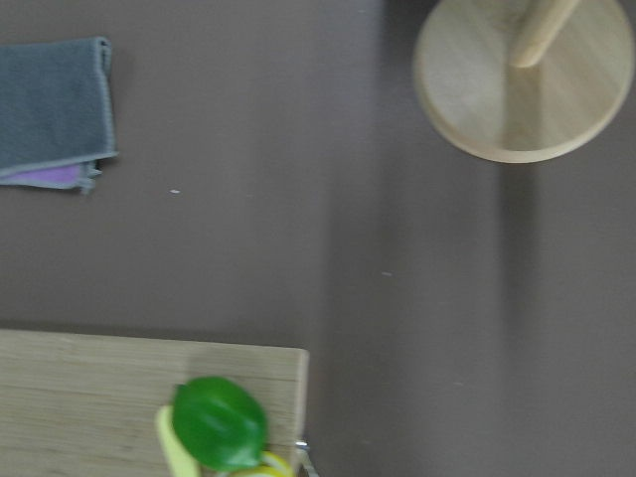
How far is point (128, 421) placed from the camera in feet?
1.112

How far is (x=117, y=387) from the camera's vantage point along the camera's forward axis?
0.344m

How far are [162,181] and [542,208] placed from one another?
0.290 m

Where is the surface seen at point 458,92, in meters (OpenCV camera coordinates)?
(0.101, -0.104, 0.332)

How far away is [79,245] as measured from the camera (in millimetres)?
379

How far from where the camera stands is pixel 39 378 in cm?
35.5

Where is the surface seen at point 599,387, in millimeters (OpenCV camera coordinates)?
(187, 100, 306)

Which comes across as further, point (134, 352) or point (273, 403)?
point (134, 352)

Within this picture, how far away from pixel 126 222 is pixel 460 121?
27.2 cm

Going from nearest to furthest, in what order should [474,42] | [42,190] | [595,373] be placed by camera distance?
[595,373] < [474,42] < [42,190]

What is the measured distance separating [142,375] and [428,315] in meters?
0.215

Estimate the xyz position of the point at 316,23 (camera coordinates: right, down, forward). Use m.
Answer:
(-0.002, -0.172, 0.369)

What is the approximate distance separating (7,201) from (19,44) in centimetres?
14.4

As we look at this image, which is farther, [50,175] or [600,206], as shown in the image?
[50,175]

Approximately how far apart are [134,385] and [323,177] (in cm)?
21.0

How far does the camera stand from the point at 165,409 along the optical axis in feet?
1.076

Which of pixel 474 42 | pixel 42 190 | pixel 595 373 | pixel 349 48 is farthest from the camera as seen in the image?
pixel 42 190

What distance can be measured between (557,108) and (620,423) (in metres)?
0.216

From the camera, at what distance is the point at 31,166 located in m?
0.384

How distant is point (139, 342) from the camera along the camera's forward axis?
345 millimetres

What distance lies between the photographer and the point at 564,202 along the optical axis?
323mm

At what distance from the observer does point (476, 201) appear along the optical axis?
333mm
